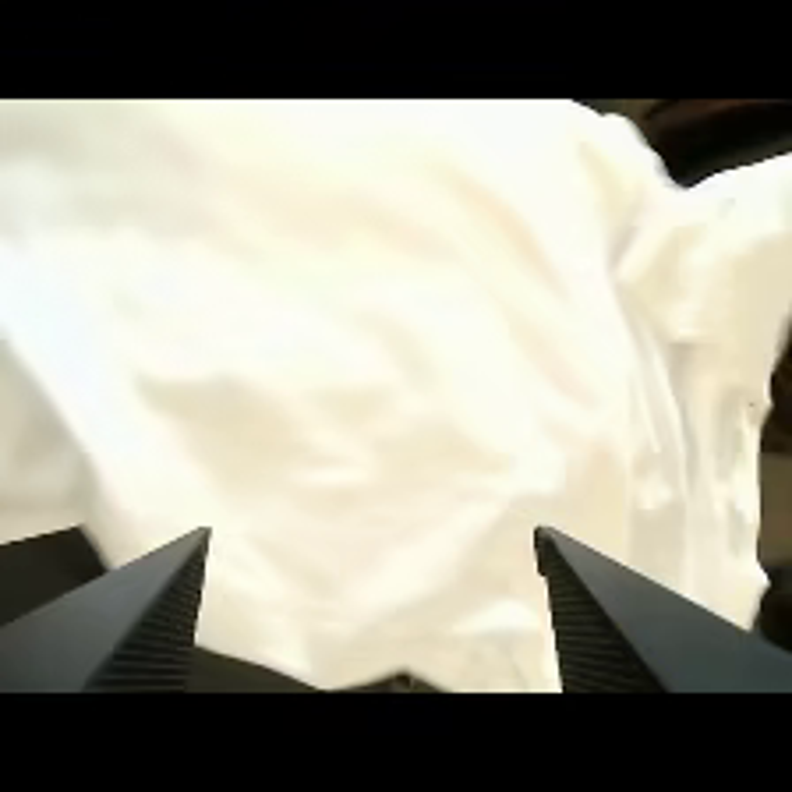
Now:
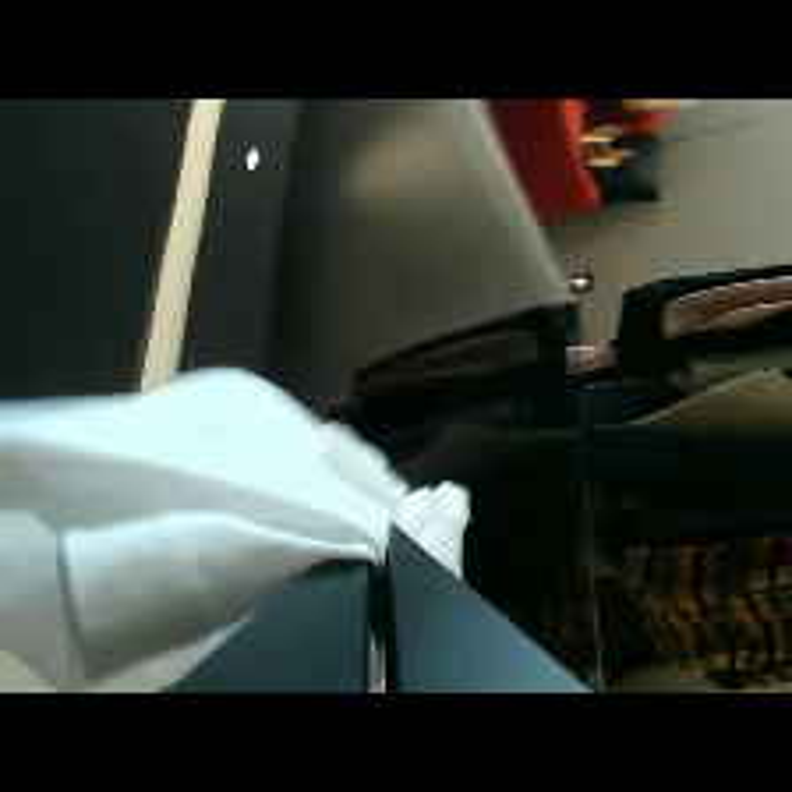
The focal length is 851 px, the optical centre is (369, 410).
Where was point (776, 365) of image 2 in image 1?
out of view
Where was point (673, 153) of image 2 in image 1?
out of view
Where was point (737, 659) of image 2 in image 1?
out of view
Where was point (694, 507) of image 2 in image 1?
out of view
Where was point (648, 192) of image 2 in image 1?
out of view
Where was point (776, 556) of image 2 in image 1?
out of view
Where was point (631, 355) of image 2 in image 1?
out of view
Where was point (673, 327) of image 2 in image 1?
out of view
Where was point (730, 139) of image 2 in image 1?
out of view
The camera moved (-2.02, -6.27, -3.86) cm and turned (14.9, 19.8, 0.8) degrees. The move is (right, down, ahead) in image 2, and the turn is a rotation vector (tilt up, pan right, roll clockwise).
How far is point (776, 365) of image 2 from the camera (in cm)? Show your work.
In image 1: out of view, so can't triangulate
Depth ≈ 132.1 cm
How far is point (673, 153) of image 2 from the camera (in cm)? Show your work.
In image 1: out of view, so can't triangulate
Depth ≈ 246.0 cm
